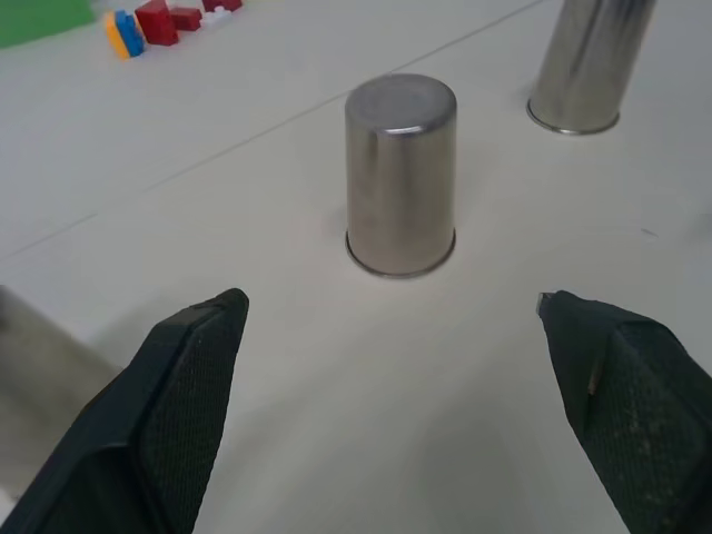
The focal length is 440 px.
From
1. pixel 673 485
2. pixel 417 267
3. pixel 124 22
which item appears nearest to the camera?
pixel 673 485

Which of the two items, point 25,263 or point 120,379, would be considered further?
point 25,263

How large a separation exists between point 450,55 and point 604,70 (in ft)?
0.452

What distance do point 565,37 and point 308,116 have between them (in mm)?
169

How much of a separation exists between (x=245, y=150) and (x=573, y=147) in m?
0.211

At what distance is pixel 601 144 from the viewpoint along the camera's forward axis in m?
0.269

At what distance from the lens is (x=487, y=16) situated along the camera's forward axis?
0.386 metres

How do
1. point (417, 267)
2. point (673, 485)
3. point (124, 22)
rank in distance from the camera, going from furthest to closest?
point (124, 22)
point (417, 267)
point (673, 485)

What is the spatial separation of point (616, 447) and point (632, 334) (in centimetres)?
1.9

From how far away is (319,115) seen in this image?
313 millimetres

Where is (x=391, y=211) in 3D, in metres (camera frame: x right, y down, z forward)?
(0.016, -0.025, 0.196)

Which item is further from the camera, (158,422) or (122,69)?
(122,69)

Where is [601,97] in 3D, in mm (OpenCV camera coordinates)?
(145, -102, 257)

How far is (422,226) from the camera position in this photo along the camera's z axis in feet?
0.666

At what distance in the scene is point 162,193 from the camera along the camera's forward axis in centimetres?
27.7

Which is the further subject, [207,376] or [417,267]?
[417,267]

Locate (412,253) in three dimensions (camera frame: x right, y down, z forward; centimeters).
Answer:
(2.7, -0.8, 21.2)

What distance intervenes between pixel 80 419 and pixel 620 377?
81 millimetres

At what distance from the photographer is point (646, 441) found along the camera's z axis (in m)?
0.065

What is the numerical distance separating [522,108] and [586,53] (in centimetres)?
5.8

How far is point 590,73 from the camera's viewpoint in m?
0.250

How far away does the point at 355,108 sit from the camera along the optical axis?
17.6 cm

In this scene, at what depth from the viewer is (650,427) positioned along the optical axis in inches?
2.52
